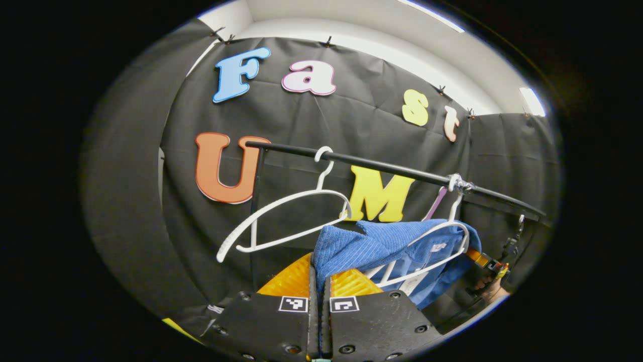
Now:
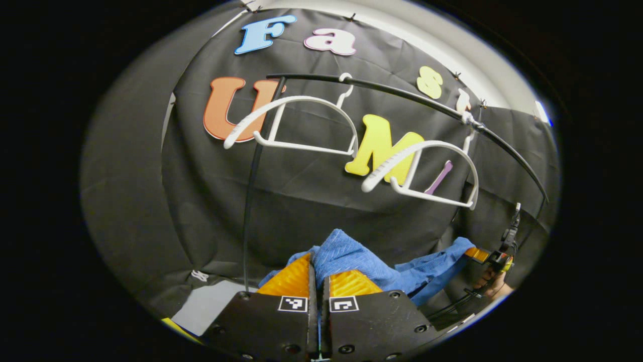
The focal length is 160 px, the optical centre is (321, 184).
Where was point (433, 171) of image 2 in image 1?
[428, 201]
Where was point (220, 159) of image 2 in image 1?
[220, 218]
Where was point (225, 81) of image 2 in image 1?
[209, 137]
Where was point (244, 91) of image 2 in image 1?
[230, 149]
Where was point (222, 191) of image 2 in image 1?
hidden
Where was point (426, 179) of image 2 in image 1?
[421, 209]
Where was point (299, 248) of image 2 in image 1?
hidden
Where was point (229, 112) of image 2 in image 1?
[220, 174]
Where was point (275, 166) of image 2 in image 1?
[273, 222]
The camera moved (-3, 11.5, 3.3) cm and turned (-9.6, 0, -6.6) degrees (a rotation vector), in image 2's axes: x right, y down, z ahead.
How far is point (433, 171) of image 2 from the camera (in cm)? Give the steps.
Same point in image 1: (428, 201)
Lens distortion: too large to triangulate
Depth by eye ~ 67.8 cm
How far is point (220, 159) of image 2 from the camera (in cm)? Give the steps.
Same point in image 1: (220, 218)
Lens distortion: too large to triangulate
Depth by eye ~ 49.2 cm
